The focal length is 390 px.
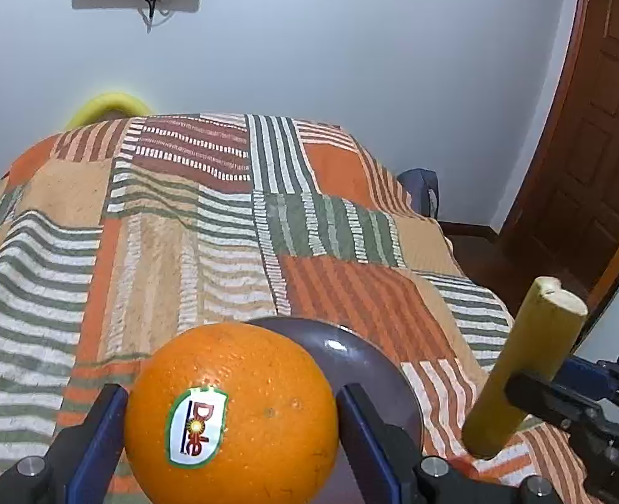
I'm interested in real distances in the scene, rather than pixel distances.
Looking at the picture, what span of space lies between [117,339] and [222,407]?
24.2cm

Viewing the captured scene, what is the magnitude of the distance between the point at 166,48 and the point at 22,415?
120.5cm

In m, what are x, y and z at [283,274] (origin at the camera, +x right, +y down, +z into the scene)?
(-0.029, 0.025, 0.425)

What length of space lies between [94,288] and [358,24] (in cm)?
135.1

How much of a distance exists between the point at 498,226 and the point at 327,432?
2.416 m

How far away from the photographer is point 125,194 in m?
0.416

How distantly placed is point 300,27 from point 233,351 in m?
1.369

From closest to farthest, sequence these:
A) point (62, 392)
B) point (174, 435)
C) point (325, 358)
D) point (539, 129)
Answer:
point (174, 435) < point (62, 392) < point (325, 358) < point (539, 129)

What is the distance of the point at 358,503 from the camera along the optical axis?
0.704ft

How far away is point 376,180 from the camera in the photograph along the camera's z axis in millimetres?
705

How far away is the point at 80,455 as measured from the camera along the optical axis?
0.065m

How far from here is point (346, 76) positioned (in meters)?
1.368

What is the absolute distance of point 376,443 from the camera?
8.3 cm

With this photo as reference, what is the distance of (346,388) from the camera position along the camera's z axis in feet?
0.356

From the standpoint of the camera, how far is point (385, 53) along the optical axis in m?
1.364

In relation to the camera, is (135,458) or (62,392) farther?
(62,392)

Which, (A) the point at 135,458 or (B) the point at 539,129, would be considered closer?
(A) the point at 135,458

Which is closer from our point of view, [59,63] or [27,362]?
[27,362]

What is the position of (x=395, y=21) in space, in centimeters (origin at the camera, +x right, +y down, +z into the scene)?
(37.8, -90.0, 129.3)

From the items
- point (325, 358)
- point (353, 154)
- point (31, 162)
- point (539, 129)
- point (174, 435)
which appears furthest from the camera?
point (539, 129)

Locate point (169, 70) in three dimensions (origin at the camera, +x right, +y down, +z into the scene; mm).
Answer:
(-434, -616, 1121)

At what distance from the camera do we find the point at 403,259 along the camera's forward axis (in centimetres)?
55.1

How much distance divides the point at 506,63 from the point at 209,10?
1422mm
